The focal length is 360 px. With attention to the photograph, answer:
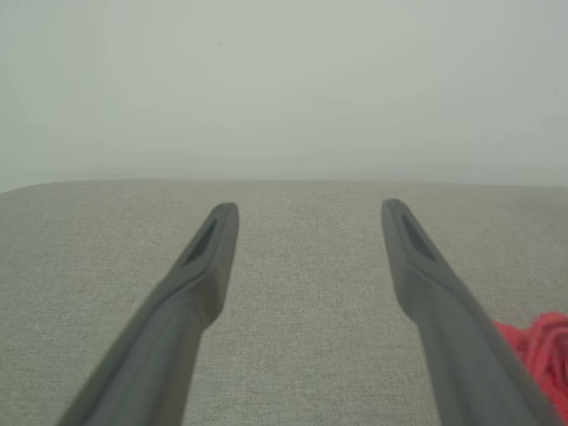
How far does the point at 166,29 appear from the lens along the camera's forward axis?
58.2cm

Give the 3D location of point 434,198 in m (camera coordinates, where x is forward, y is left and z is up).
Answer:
(0.482, -0.207, 0.020)

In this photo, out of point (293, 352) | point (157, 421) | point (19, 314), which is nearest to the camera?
point (157, 421)

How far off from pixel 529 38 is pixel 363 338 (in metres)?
0.62

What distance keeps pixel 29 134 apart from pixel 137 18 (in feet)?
1.00

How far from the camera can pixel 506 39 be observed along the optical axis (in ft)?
1.88

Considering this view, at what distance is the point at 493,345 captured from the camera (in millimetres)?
61

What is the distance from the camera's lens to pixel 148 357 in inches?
2.61

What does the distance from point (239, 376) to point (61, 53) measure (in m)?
0.60

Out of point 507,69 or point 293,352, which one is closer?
point 293,352

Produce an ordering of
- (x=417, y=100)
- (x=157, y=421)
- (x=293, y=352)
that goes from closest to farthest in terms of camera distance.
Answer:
(x=157, y=421)
(x=293, y=352)
(x=417, y=100)

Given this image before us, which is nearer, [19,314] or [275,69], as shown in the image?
[19,314]

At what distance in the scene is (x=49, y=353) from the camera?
291mm

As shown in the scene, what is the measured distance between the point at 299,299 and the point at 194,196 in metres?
0.23

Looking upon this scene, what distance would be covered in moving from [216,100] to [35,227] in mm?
338

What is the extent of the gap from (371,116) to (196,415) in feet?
1.81

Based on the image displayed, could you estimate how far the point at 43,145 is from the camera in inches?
27.75

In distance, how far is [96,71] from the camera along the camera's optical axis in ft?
2.04

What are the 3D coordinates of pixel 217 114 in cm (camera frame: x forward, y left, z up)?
(65.7, 11.8, 17.8)

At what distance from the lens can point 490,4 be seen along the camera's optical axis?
0.54 meters

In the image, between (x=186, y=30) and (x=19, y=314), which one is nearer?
(x=19, y=314)

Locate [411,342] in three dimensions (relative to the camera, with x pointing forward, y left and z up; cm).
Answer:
(28.8, -10.2, -10.4)

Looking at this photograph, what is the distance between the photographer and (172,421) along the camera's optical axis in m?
0.07
